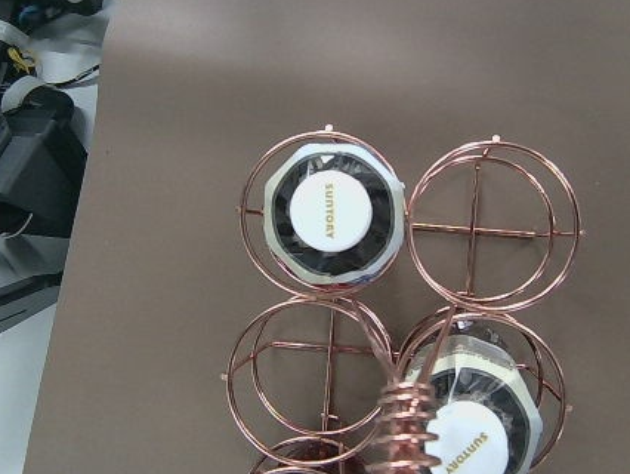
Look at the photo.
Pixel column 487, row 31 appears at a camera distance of 457 millimeters.
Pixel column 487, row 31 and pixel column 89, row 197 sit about 296 millimeters from each other.
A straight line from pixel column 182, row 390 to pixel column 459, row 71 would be 287 millimeters long.
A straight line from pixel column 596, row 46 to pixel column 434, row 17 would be 109 millimeters long.
